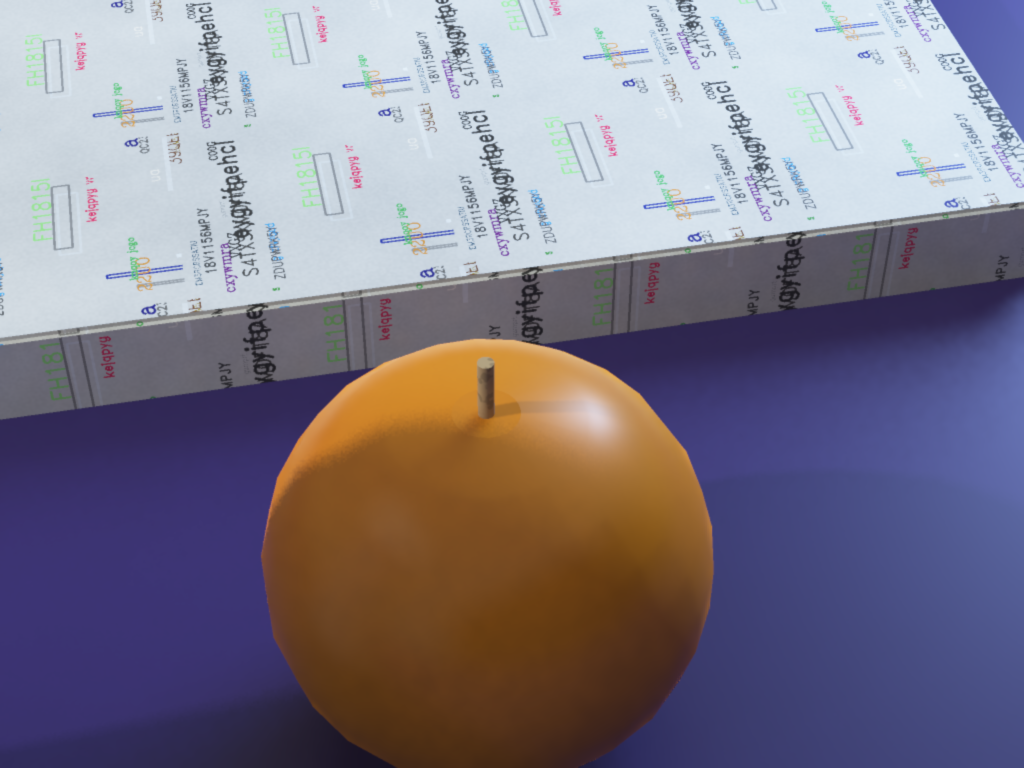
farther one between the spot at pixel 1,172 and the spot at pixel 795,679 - the spot at pixel 1,172
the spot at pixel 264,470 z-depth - 37 centimeters
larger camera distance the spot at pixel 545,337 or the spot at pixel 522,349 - the spot at pixel 545,337
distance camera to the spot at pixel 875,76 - 42 centimeters
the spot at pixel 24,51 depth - 43 centimeters
